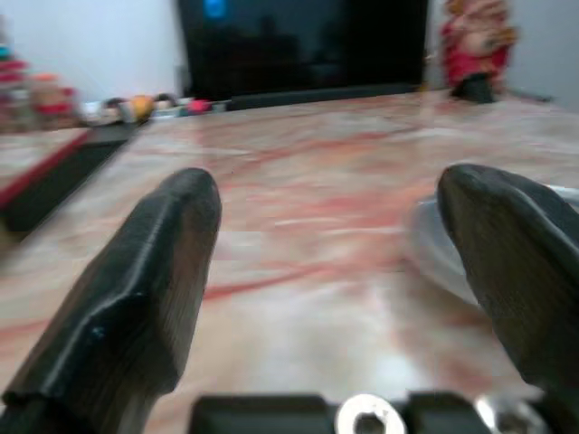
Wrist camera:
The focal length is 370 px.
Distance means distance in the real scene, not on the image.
As the crow flies, point (185,222) to point (309,268) is 22.2 cm.
Comparing point (309,268) and point (338,174), the smaller distance from the camera belongs to point (309,268).
Between point (247,320) and point (506,337), the one closer to the camera is point (506,337).
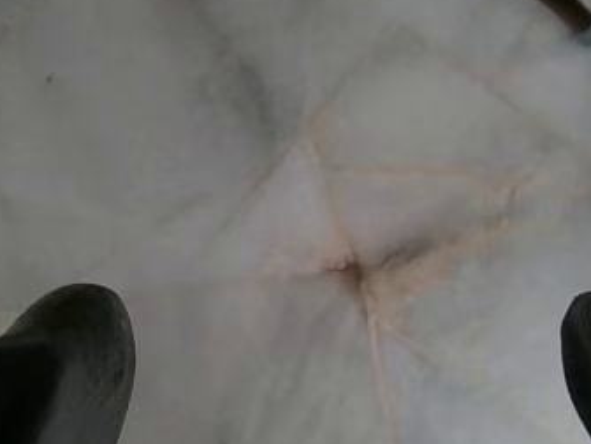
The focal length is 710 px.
As the crow flies, point (294,92) to point (535,73) is 23.0 cm.
Between point (94,310) and point (361,270), the one closer to the camera is point (94,310).
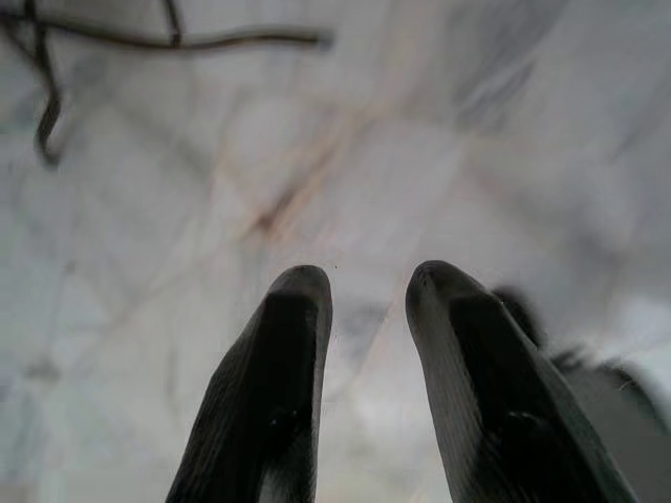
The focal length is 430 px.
As the crow flies, point (145,57) to point (417,221) is 63.7 cm.
Between point (145,57) and point (330,259), the one closer to the camera is point (330,259).
